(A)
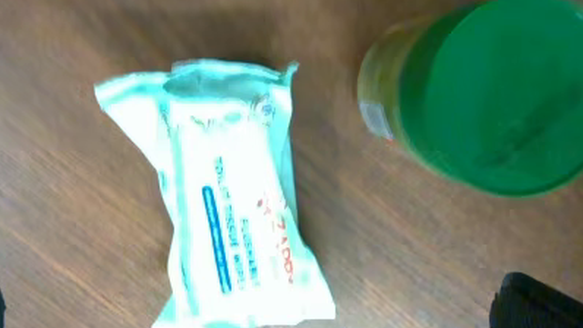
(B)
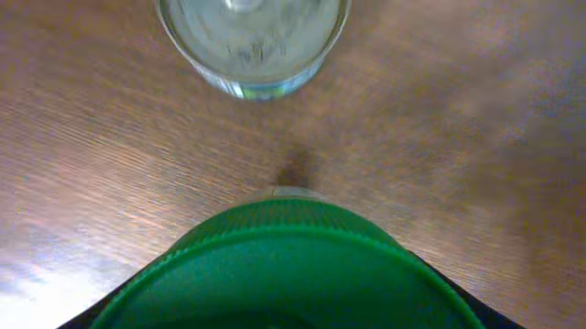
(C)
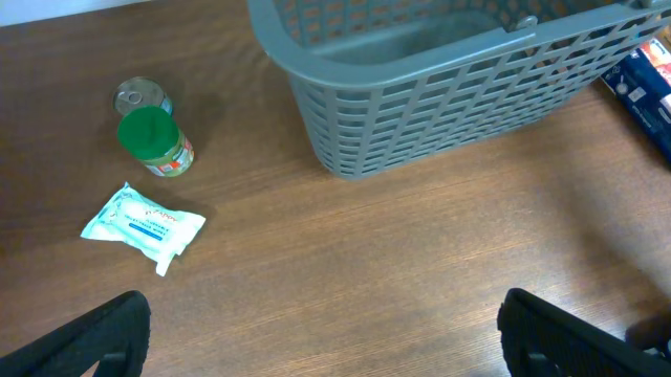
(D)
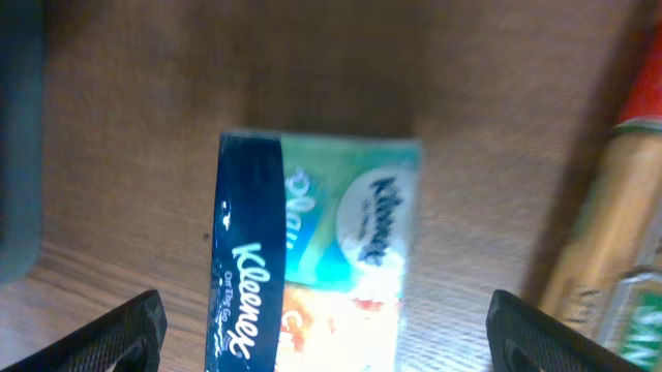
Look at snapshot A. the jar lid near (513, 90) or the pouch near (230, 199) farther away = The pouch
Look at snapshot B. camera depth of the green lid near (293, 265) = 51 millimetres
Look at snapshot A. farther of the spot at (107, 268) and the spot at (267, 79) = The spot at (107, 268)
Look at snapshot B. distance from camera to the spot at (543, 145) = 166 millimetres
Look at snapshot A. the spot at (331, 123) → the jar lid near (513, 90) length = 94 millimetres
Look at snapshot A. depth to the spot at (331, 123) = 234 millimetres
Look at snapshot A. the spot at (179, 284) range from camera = 211 millimetres
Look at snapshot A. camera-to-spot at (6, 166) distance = 218 millimetres
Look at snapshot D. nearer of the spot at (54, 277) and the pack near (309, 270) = The pack near (309, 270)
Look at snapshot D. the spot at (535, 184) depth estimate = 153 millimetres
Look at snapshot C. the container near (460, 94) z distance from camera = 309 millimetres
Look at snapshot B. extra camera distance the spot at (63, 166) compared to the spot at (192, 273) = 97 millimetres
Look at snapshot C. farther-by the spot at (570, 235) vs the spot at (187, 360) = 62 millimetres
